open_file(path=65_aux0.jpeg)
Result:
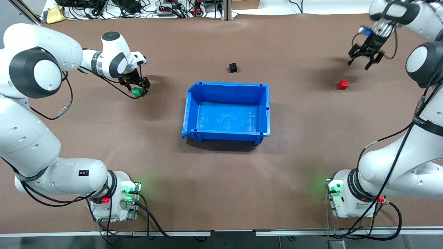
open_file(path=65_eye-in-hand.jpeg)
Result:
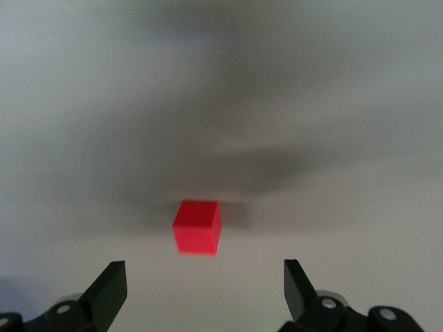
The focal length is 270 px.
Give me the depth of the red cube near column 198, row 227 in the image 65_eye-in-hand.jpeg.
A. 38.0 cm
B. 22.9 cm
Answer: B.
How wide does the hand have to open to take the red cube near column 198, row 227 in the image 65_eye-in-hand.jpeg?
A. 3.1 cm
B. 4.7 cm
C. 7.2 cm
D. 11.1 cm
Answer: B.
